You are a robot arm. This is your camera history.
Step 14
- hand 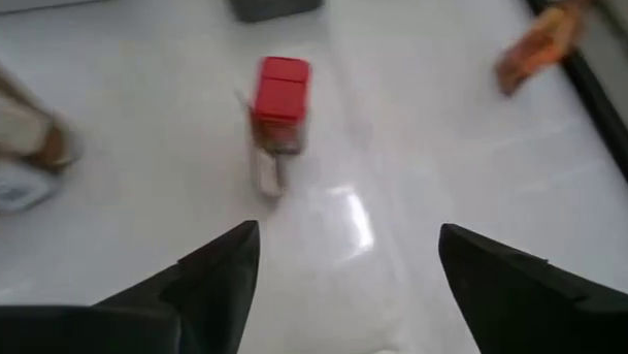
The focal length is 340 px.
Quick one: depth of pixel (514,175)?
About 37.1 cm.
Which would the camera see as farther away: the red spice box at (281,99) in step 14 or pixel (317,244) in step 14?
It would be pixel (317,244) in step 14.
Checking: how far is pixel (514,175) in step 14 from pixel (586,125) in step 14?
They're about 12.3 cm apart.
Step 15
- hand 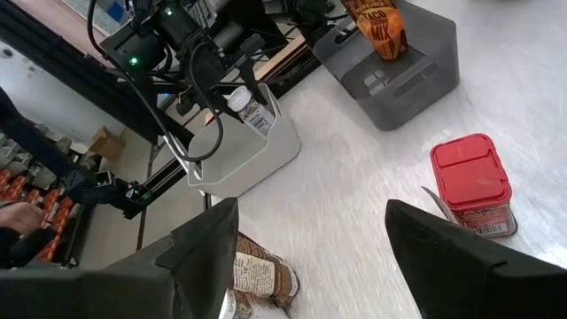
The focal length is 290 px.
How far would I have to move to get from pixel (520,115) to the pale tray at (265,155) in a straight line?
Estimated: 32.6 cm.
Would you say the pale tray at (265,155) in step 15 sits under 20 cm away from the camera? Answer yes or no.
No.
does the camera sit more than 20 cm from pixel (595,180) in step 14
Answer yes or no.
Yes.
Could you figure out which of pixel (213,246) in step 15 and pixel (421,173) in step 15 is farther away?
The more distant is pixel (421,173) in step 15.
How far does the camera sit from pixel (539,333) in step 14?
6.4 cm.
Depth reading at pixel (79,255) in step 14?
Looks like 32.5 cm.
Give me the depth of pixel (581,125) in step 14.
I'd estimate 39.4 cm.
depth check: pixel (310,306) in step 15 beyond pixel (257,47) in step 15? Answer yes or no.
No.
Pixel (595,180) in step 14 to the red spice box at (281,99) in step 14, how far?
Around 36.7 cm, point to point.
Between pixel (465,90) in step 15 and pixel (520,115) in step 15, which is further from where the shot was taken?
Looks like pixel (465,90) in step 15.
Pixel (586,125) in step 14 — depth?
It's roughly 39.5 cm from the lens.
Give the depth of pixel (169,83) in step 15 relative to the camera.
Estimated at 53.3 cm.
